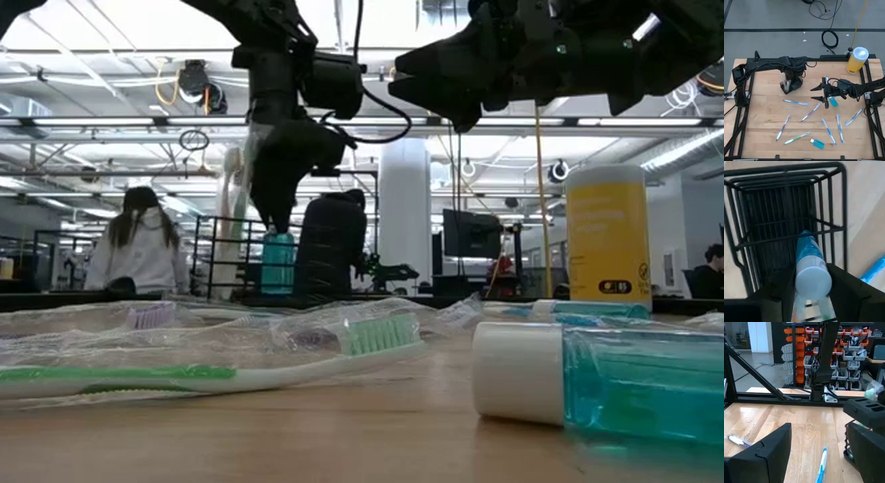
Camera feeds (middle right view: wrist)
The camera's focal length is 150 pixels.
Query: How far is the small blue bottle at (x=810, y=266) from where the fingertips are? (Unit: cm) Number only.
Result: 2.7
